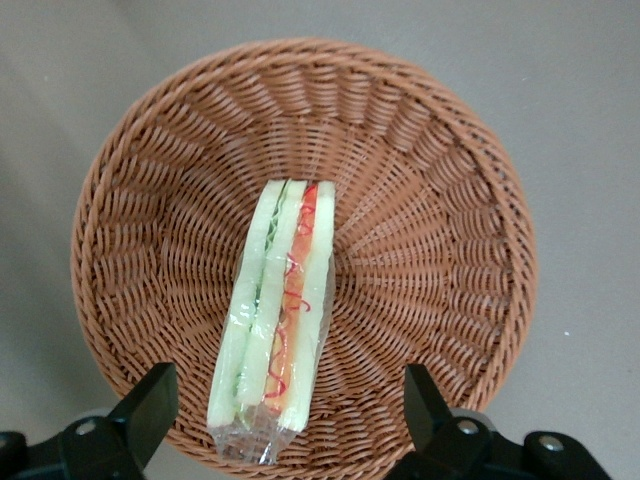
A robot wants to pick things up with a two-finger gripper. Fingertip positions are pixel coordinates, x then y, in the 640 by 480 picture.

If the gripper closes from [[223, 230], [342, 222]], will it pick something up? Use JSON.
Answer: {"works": false, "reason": "off_balance"}

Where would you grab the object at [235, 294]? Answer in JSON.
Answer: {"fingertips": [[199, 337], [347, 337]]}

